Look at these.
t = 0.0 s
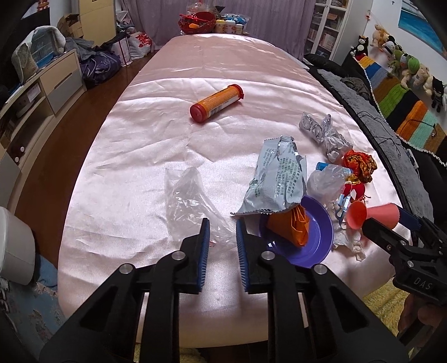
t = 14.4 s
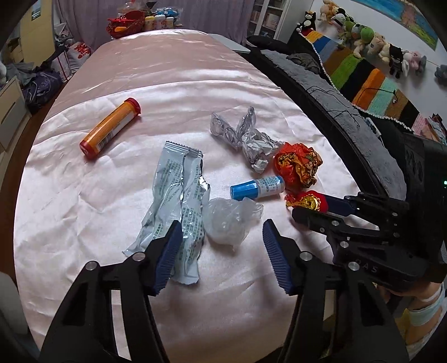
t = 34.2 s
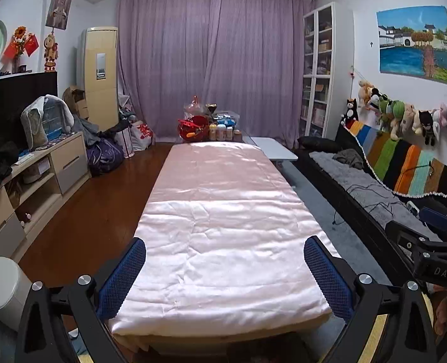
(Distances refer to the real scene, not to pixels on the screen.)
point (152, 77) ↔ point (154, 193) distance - 85 inches
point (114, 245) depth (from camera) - 36 inches
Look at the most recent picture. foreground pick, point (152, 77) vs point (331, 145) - point (331, 145)
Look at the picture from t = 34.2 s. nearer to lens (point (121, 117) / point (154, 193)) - point (154, 193)
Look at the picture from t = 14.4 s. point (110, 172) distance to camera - 6 inches
